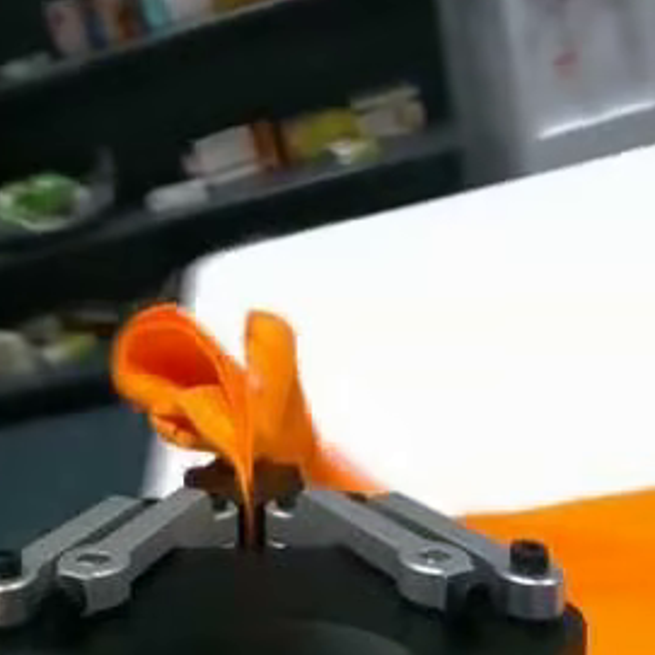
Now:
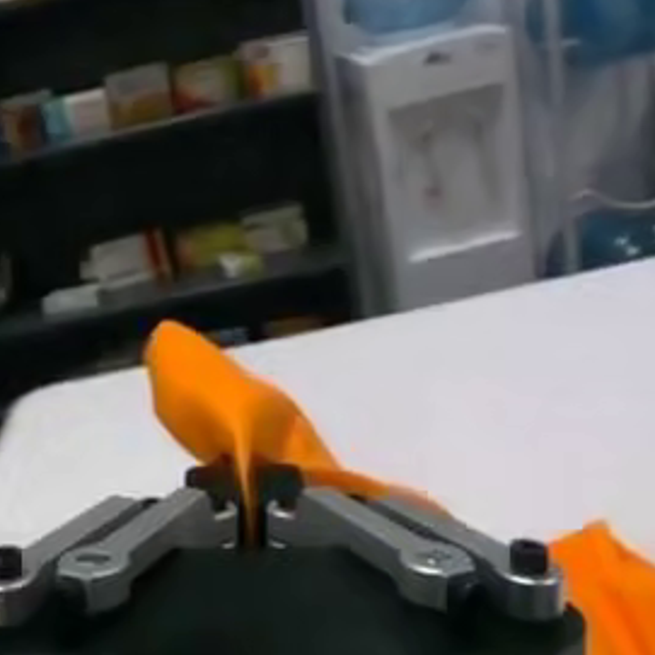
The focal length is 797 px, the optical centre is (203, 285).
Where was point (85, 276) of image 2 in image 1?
[191, 171]
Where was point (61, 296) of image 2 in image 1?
[167, 192]
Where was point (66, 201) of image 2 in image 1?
[167, 94]
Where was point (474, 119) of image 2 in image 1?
out of view
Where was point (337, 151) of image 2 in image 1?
[456, 23]
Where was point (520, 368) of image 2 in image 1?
out of view
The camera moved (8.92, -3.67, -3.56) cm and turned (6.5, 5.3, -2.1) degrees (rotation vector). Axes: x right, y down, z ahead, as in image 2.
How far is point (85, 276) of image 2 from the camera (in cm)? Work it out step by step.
Match in image 1: (191, 171)
Lens distortion: small
Without the rotation = (191, 171) rotated by (-6.5, -5.3, 2.1) degrees = (120, 260)
Disparity in x = 120 − 85 = 35 px
Pixels from centre = 120 − 203 = -83 px
Depth = (focal length × move right − pixels from centre × move ahead) / disparity = (797 × 8.92 − (-83) × (-3.56)) / 35 = (7109.24 − 295.48) / 35 = 6813.76 / 35 = 194.7 cm
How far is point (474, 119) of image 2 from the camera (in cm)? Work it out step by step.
Match in image 1: out of view, so can't triangulate
Depth ≈ 159.0 cm
